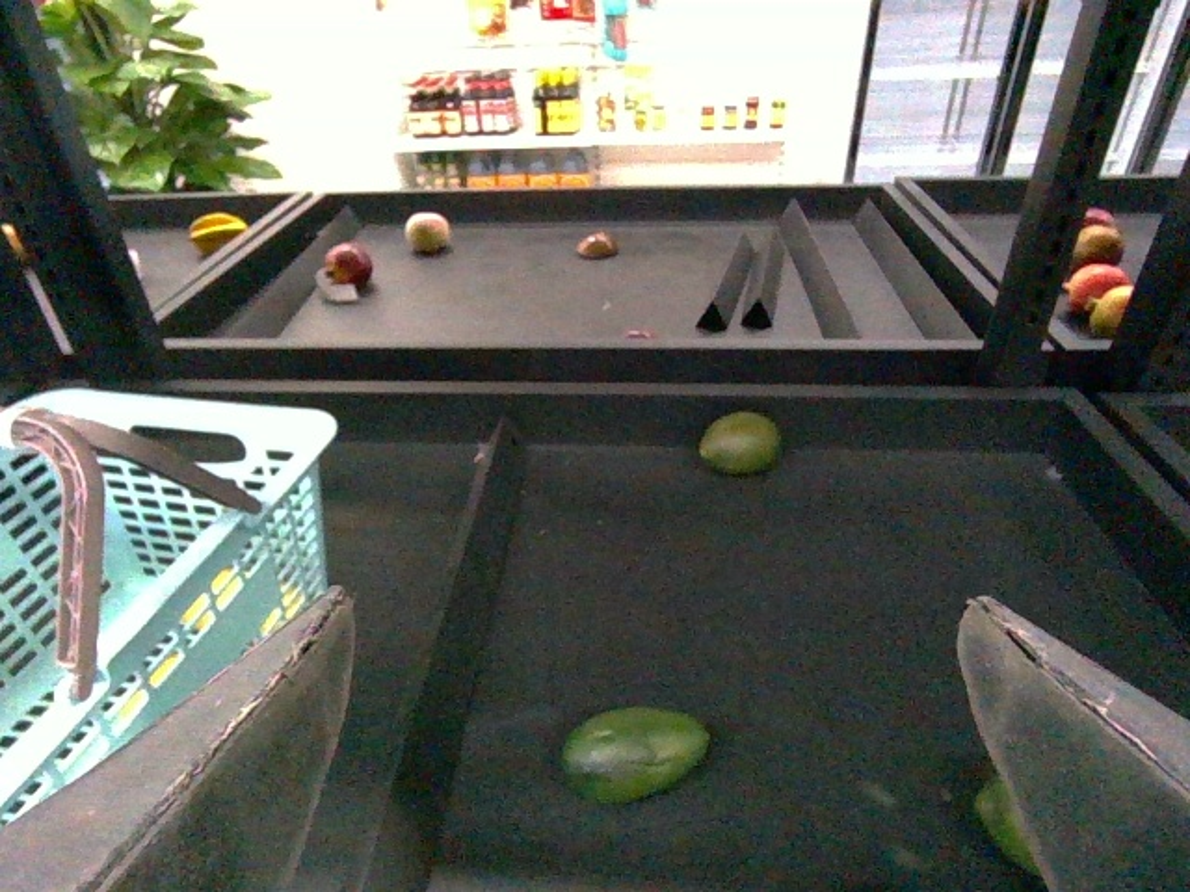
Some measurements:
Physically, the green avocado is about 3.9 inches in length.
The real width of the green avocado is roughly 2.3 inches.
The z-distance from the camera to the green avocado is 19.5 inches.
